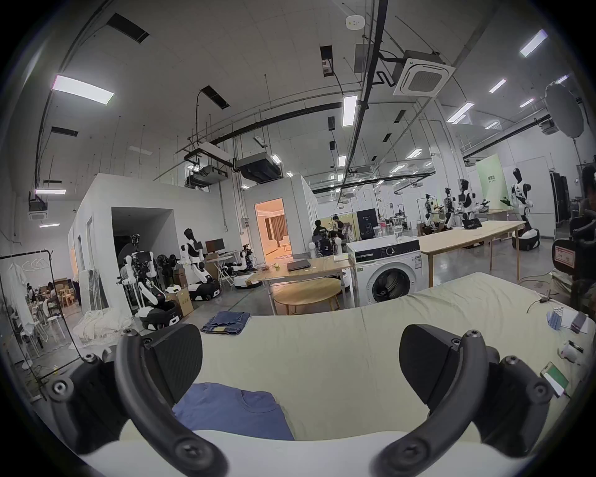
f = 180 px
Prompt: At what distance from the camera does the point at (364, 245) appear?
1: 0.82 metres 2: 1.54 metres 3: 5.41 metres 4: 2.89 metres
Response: 2

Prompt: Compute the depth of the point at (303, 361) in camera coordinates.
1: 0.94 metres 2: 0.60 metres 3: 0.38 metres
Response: 2

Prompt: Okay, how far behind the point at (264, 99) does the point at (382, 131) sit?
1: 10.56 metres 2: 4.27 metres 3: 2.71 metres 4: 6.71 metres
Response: 3

